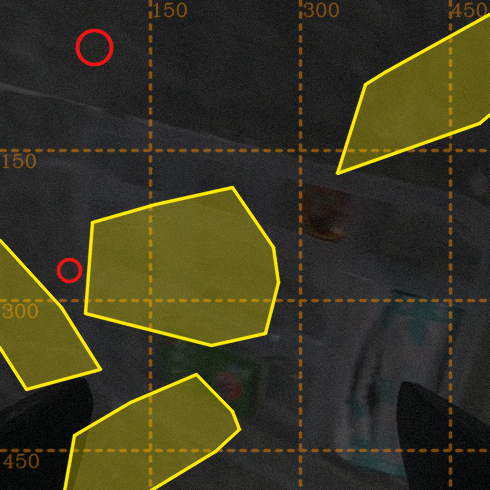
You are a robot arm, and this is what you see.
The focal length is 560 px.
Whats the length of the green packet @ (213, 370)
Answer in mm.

58 millimeters

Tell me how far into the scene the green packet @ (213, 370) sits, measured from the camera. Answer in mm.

281 millimeters

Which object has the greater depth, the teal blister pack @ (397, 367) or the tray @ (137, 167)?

the tray

